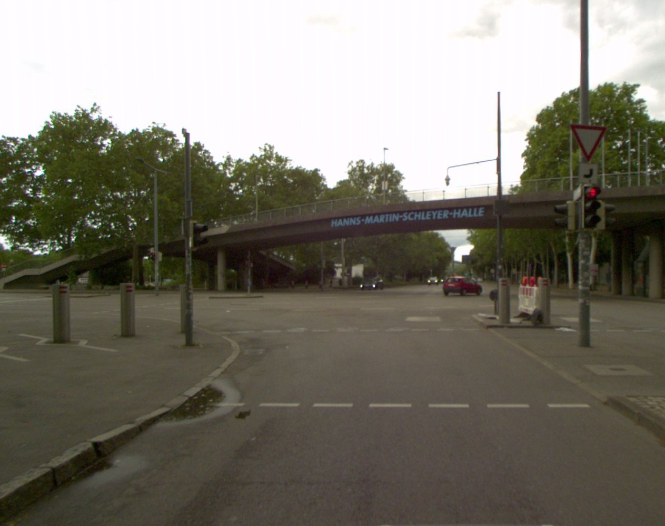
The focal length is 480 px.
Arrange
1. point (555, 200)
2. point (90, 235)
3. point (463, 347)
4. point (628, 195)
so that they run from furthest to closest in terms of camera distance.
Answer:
point (90, 235) > point (555, 200) > point (628, 195) > point (463, 347)

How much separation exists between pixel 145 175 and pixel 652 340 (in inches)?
1653

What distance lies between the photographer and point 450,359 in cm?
916

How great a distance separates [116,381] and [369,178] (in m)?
73.4

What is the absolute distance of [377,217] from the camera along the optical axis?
35576 mm

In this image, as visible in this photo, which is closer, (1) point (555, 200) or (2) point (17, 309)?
(2) point (17, 309)

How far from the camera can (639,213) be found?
27.2 m

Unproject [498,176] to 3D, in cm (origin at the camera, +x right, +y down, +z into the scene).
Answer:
(586, -299, 1618)

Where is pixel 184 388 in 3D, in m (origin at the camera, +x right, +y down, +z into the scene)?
(-2.22, 1.95, 7.65)

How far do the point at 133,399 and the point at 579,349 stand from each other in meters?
7.88

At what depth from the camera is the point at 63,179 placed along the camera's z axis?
46.1 metres

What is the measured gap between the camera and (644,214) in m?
27.7

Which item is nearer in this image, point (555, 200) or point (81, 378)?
point (81, 378)

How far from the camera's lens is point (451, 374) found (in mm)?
7731

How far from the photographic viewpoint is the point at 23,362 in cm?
965

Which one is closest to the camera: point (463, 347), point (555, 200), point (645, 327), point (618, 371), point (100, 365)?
point (618, 371)

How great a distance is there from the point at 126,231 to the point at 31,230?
40.4 feet

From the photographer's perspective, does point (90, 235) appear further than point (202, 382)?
Yes

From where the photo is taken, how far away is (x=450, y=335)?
1232cm

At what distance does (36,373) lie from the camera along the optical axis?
8.62 metres

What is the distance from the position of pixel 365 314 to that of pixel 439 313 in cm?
310

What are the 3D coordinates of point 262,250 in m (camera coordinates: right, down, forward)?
(-7.06, -1.31, 52.78)

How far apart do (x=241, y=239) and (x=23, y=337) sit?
3242 cm
